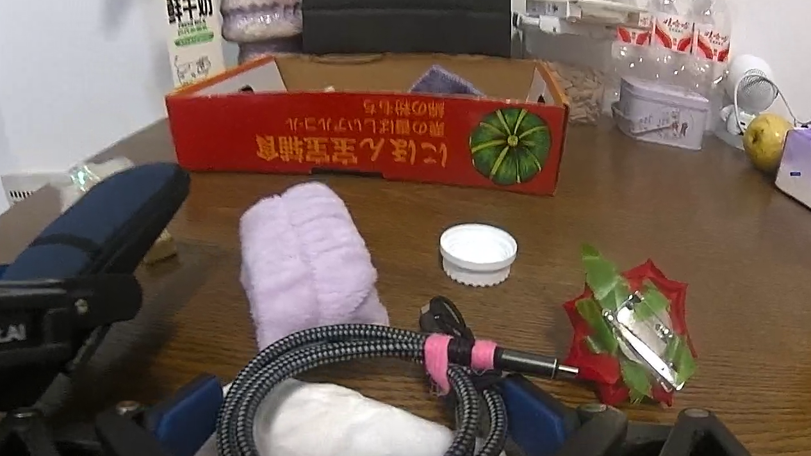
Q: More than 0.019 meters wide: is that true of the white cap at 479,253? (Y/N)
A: Y.
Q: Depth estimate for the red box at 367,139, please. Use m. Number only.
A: 0.343
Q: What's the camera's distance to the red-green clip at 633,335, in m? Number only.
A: 0.157
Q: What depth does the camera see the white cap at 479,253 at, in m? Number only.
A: 0.238
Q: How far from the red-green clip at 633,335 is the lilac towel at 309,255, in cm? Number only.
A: 13.6
